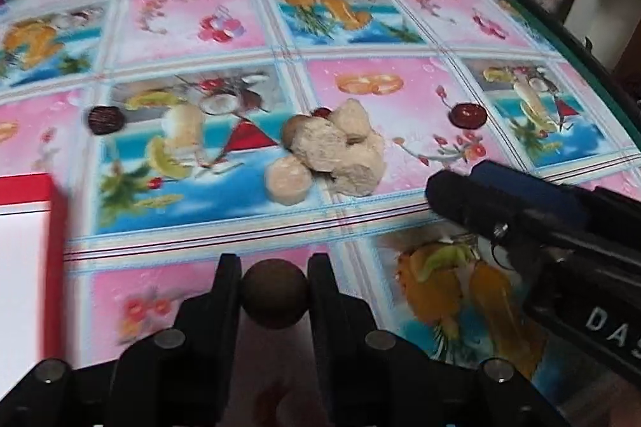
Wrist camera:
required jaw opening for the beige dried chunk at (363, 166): 23 millimetres
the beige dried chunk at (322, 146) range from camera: 199 millimetres
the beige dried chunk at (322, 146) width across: 28 millimetres
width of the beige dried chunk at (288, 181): 25 millimetres
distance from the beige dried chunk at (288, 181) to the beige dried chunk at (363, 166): 40 millimetres
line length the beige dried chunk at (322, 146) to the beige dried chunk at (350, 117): 29 millimetres
